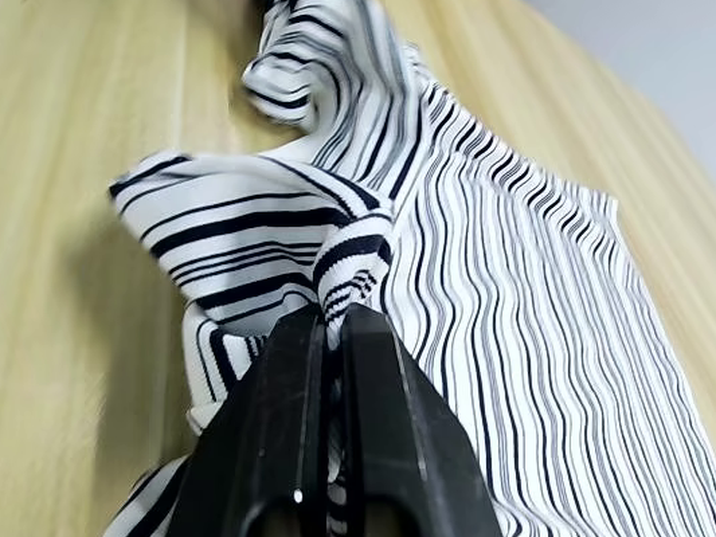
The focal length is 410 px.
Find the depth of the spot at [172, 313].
The camera is 0.124 m from the spot at [172, 313].

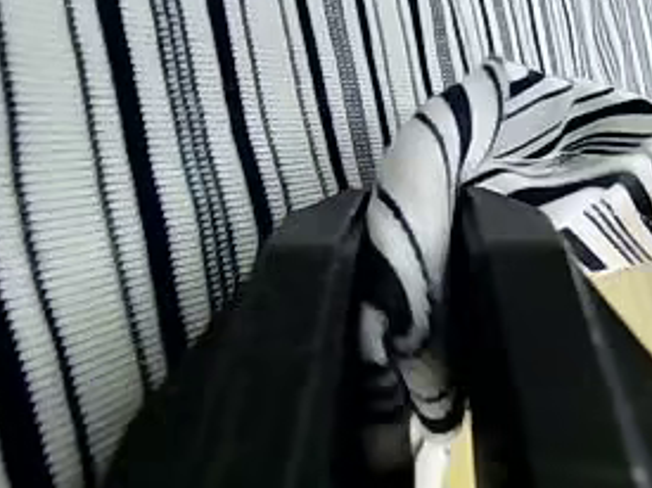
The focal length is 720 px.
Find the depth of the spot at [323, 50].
The camera is 0.116 m from the spot at [323, 50].

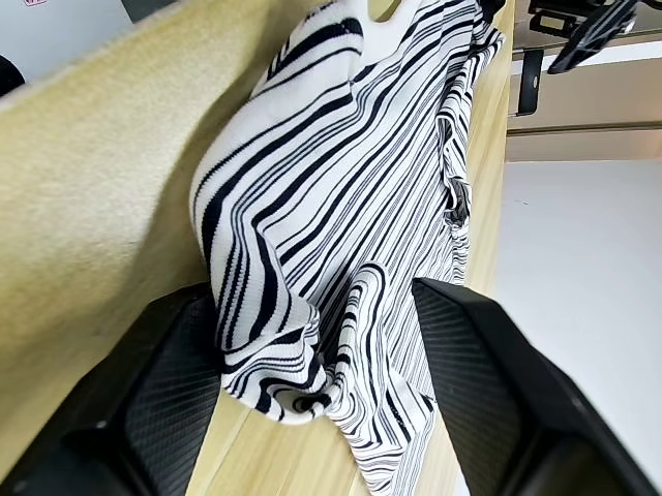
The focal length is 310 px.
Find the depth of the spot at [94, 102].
The camera is 0.068 m from the spot at [94, 102].

